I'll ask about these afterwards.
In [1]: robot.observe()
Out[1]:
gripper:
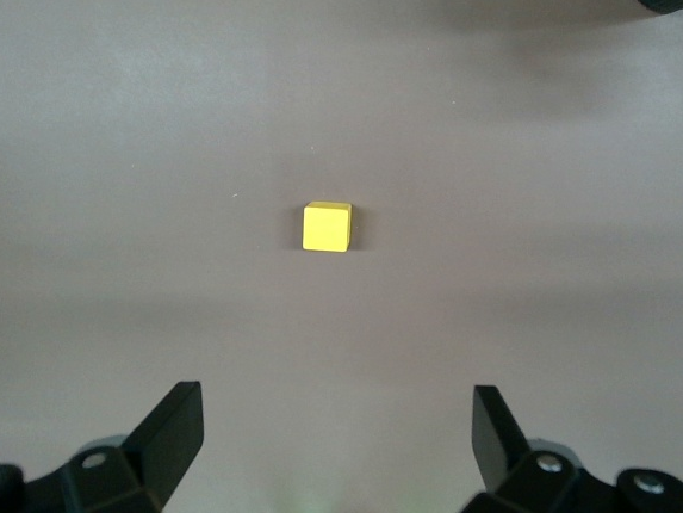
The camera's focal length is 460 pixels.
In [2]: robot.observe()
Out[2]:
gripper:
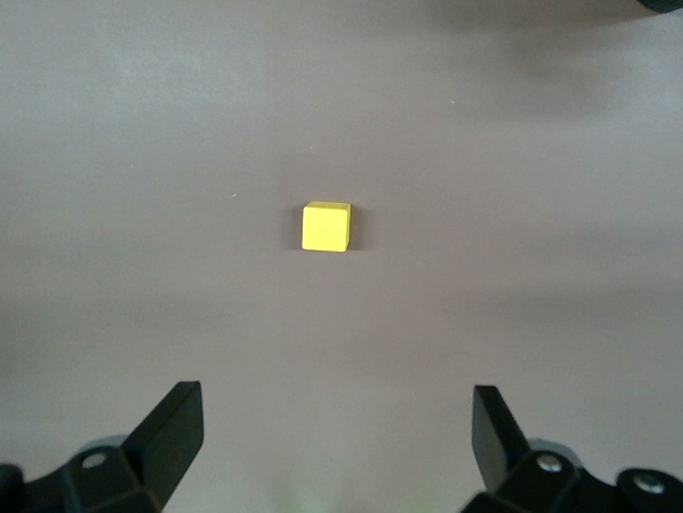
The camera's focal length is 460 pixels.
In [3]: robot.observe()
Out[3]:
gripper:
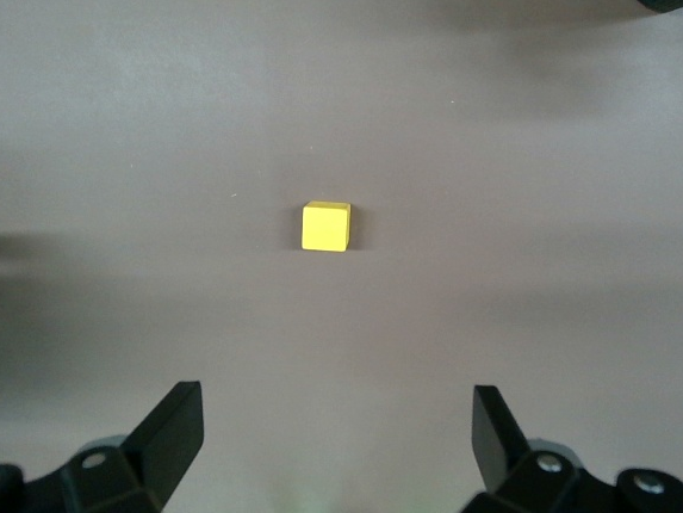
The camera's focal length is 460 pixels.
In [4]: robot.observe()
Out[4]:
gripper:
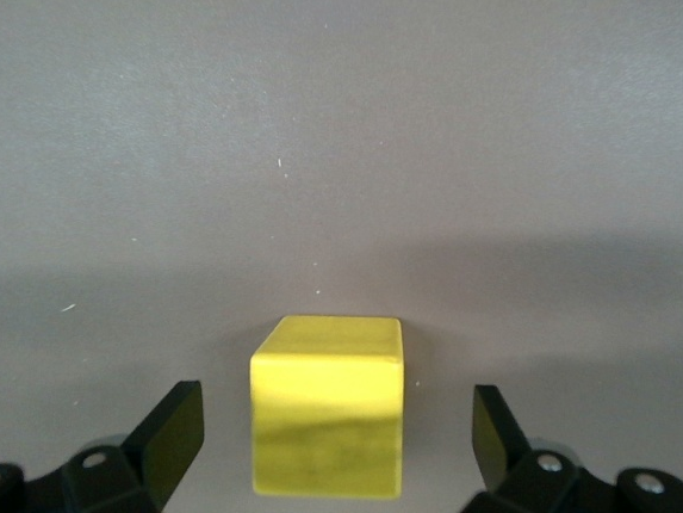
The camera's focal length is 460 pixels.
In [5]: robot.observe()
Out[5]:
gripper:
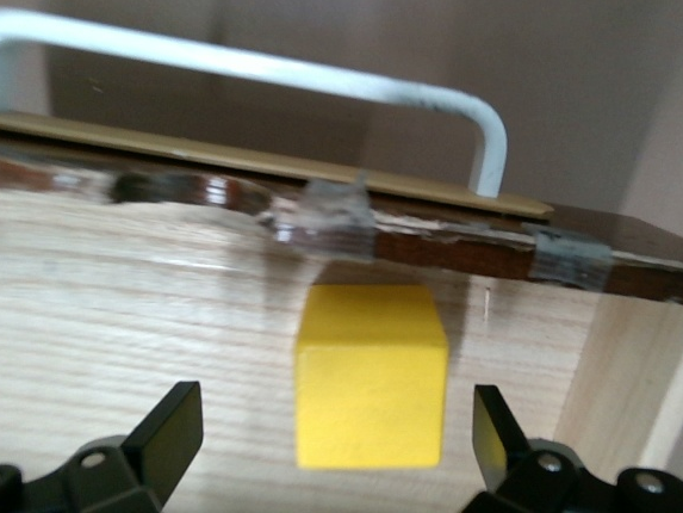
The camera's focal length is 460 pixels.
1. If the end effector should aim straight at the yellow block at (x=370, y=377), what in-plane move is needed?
right 1.0 cm, then up 1.4 cm
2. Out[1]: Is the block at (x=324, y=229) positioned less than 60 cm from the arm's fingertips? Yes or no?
yes
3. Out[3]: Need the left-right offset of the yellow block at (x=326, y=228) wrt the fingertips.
left 3.8 cm
